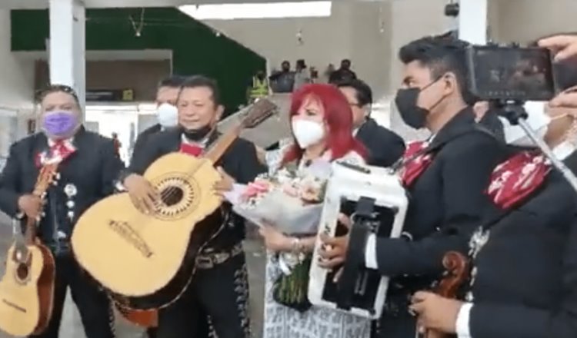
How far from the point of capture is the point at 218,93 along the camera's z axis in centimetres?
373

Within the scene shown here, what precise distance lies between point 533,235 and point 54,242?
2.62 metres

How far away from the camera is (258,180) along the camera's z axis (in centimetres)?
289

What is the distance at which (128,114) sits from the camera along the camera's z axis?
57.8ft

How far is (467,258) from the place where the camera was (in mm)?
1980

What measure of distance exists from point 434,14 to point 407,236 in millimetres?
7615

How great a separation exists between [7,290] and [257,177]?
1.25 m

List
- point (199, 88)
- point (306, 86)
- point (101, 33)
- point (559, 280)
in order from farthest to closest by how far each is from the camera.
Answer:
1. point (101, 33)
2. point (199, 88)
3. point (306, 86)
4. point (559, 280)

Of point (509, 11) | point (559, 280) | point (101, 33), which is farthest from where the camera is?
point (101, 33)

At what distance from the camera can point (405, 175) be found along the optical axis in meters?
2.43

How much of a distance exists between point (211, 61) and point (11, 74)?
3342mm

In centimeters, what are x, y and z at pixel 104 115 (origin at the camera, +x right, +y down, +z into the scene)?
(-361, -105, 1809)

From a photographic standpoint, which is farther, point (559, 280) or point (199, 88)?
point (199, 88)

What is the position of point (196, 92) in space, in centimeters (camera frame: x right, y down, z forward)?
(-35, -29, 356)

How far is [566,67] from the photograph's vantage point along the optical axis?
1.54 metres

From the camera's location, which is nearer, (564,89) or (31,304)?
(564,89)

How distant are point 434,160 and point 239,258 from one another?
1.32 metres

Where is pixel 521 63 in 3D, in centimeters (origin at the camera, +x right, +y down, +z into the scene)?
(39, -18, 154)

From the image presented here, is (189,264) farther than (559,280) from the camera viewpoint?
Yes

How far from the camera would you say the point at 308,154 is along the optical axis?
3.01 meters

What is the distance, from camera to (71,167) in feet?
12.5

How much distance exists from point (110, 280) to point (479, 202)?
1.60 m

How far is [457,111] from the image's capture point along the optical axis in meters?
2.41
